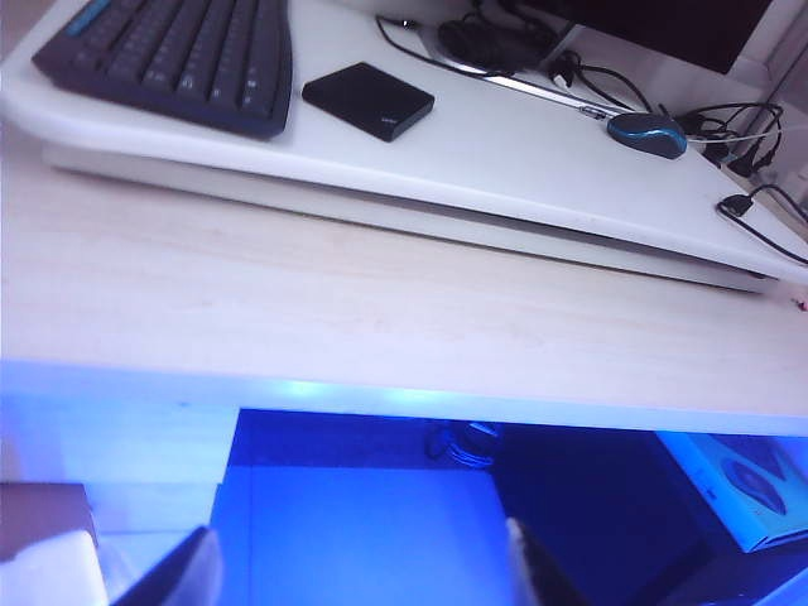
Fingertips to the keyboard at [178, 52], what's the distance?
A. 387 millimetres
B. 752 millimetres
A
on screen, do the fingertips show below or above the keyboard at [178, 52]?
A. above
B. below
B
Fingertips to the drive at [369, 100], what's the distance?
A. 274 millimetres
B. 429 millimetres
B
